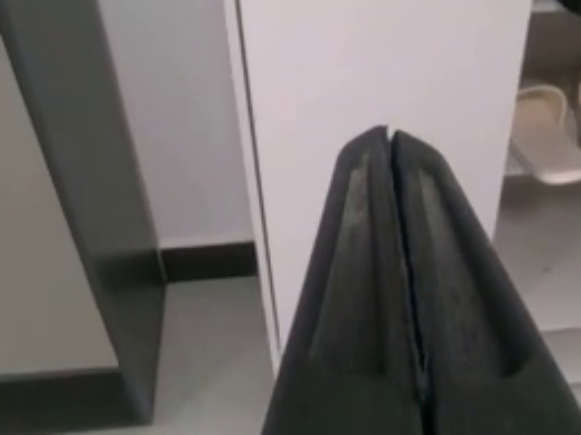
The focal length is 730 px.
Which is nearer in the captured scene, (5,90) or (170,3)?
(5,90)

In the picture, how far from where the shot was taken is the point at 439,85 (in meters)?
0.731

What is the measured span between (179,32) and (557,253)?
25.47 inches

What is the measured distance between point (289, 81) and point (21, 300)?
17.82 inches

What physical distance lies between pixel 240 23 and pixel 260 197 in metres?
0.211

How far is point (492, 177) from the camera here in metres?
0.810

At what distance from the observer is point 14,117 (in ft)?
2.412

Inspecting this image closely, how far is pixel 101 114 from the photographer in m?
0.979

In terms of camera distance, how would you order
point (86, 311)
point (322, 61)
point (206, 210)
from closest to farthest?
point (322, 61)
point (86, 311)
point (206, 210)

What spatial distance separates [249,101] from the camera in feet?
2.376

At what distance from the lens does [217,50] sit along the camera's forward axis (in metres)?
1.043

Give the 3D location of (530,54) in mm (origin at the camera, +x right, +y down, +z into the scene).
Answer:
(339, -231, 1025)

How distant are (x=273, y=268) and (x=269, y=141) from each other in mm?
192

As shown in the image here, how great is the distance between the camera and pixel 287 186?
811 mm

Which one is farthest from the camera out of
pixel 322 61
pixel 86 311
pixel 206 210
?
pixel 206 210

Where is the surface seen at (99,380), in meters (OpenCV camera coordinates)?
(-0.275, 0.233, 1.089)

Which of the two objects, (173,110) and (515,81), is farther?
(173,110)

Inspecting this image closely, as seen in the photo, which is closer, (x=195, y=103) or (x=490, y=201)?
(x=490, y=201)

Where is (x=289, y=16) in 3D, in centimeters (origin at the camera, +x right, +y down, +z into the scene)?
(-0.2, -18.3, 66.8)

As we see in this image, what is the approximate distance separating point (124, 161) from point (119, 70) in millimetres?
131

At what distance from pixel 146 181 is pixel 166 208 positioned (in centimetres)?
6.7

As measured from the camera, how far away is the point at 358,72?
0.715 meters

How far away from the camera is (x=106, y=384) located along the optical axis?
1.098m
